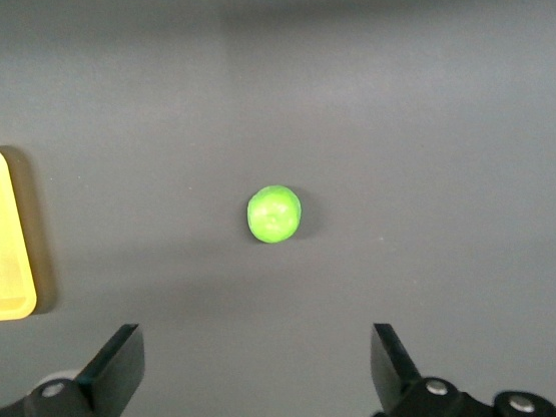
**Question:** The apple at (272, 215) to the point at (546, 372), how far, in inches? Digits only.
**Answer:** 20.1

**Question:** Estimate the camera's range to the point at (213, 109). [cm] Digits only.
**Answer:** 54.4

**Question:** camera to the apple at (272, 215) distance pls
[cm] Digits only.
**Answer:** 49.6

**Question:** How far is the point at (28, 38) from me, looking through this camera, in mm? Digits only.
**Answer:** 529

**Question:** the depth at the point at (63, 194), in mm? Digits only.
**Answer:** 571

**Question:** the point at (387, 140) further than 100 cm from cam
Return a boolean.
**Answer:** false

